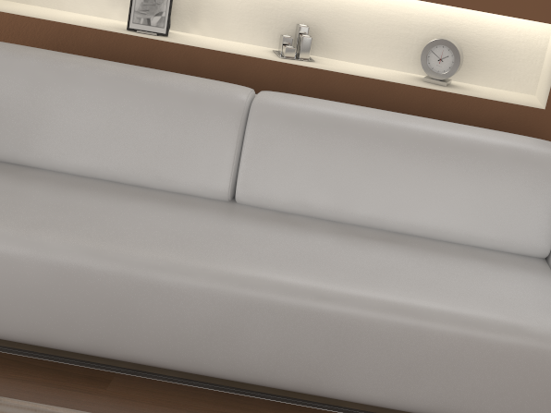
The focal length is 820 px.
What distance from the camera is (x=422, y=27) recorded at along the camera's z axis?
327 centimetres

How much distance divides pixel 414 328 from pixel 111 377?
2.83ft

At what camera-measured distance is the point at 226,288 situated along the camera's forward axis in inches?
85.3

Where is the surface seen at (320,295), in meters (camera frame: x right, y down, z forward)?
(0.12, 0.23, 2.15)

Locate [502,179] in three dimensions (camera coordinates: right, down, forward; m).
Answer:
(0.73, -0.09, 2.58)

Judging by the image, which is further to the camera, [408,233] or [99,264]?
[408,233]

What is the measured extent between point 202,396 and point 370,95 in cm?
139

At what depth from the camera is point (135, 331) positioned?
2243 millimetres

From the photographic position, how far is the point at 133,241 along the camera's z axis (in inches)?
89.8

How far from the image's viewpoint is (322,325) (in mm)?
2158

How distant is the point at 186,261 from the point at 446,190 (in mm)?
897

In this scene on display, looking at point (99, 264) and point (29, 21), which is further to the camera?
point (29, 21)

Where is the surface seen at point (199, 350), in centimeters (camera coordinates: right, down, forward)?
(-20, 39, 224)

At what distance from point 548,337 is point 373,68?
1544 mm

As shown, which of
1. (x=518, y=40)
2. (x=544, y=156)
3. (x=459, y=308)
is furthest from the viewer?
(x=518, y=40)

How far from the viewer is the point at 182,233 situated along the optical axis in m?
2.39

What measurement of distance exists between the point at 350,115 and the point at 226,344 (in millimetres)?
891

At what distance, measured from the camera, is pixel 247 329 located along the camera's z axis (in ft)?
7.20

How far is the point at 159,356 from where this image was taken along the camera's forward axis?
2.26 metres

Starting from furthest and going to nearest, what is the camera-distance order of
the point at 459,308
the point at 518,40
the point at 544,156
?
the point at 518,40, the point at 544,156, the point at 459,308

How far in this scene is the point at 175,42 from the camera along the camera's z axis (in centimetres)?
319

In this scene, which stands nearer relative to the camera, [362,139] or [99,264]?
[99,264]

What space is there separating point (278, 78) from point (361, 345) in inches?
53.1
